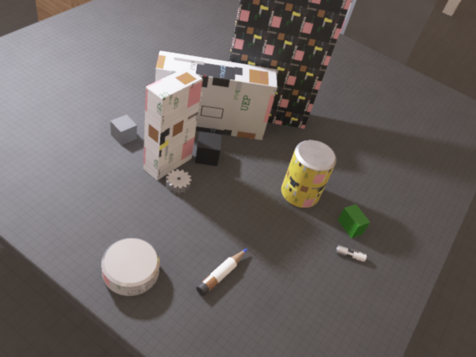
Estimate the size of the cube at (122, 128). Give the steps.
Real span ≈ 5.0 cm
Edges: (118, 117), (128, 142)
Span in pixels = sqrt((128 - 118)^2 + (142 - 117)^2) = 27 px
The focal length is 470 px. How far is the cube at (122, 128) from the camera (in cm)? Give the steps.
Depth = focal length * real span / span in pixels = 470 * 5.0 / 27 = 87.0 cm
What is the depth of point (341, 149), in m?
0.999
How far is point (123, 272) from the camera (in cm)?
68.0
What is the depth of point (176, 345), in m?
0.657
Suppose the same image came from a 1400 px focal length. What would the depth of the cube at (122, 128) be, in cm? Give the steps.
Depth = focal length * real span / span in pixels = 1400 * 5.0 / 27 = 259.3 cm
